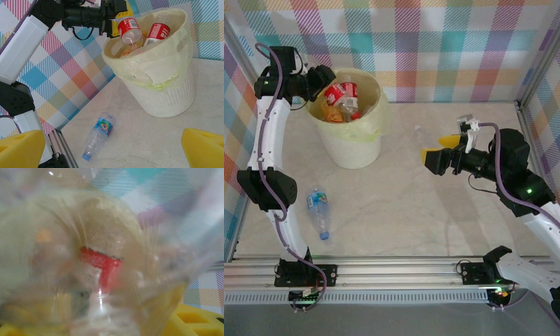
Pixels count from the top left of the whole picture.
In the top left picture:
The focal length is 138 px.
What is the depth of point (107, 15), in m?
0.383
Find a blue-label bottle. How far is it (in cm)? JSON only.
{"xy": [99, 134], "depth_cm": 54.1}
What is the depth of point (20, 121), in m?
0.380
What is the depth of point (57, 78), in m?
0.745
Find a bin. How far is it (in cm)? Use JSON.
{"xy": [168, 94], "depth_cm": 41.2}
